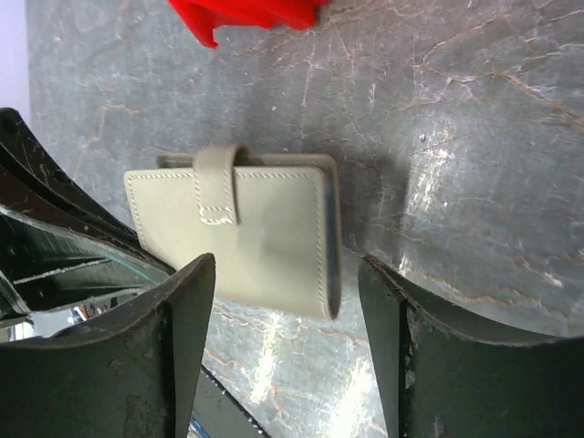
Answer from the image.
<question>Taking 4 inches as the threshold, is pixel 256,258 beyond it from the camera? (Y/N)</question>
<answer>Y.</answer>
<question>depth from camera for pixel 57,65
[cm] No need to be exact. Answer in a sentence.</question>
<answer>Pixel 57,65 has a depth from the camera of 44 centimeters.</answer>
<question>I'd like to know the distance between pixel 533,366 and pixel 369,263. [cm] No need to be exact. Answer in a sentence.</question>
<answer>The distance of pixel 533,366 from pixel 369,263 is about 9 centimeters.</answer>
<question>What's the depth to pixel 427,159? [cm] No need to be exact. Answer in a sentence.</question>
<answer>Seen from the camera, pixel 427,159 lies at a depth of 16 centimeters.</answer>
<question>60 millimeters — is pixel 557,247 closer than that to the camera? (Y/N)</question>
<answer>N.</answer>
